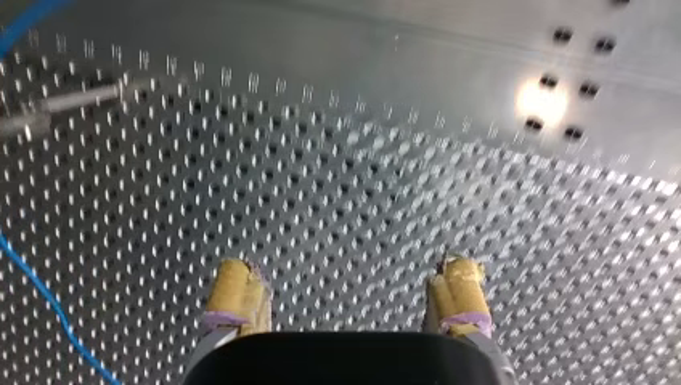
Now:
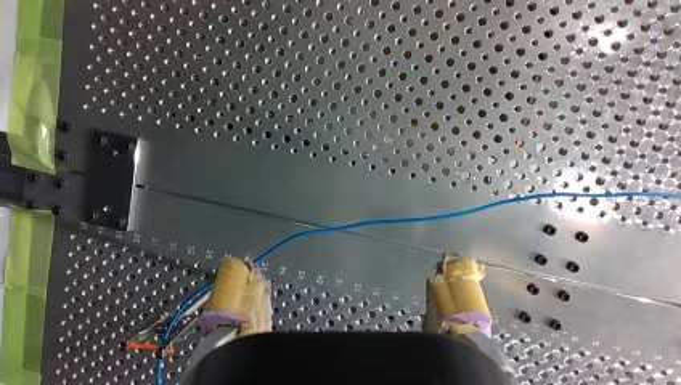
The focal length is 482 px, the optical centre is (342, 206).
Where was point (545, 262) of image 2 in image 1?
[568, 39]
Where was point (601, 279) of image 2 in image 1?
[642, 66]
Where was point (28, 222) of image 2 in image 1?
out of view
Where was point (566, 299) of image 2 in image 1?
[592, 96]
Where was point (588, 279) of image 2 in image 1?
[625, 65]
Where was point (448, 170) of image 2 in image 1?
out of view
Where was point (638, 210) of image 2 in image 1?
out of view
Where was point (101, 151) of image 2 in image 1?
out of view
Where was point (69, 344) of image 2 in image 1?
out of view
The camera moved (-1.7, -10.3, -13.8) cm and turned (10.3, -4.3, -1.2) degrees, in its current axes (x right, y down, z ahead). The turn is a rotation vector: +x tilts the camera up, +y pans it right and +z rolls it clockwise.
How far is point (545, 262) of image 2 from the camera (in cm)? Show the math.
In image 1: (568, 39)
Lens distortion: small
Corrected for the turn = (568, 39) rotated by (-10.3, 4.3, 1.2) degrees = (605, 132)
Disparity in y = 132 - 262 = -130 px
Pixels from centre = 132 - 206 = -74 px
Depth = (focal length * move down - pixels from centre * move ahead) / disparity = (482 * (-10.3) - (-74) * (-13.8)) / (-130) = (-4964.6 - 1021.2) / (-130) = -5985.8 / (-130) = 46.0 cm
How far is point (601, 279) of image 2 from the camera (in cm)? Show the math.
In image 1: (642, 66)
Lens distortion: small
Corrected for the turn = (642, 66) rotated by (-10.3, 4.3, 1.2) degrees = (685, 158)
Disparity in y = 158 - 279 = -121 px
Pixels from centre = 158 - 206 = -48 px
Depth = (focal length * move down - pixels from centre * move ahead) / disparity = (482 * (-10.3) - (-48) * (-13.8)) / (-121) = (-4964.6 - 662.4) / (-121) = -5627 / (-121) = 46.5 cm
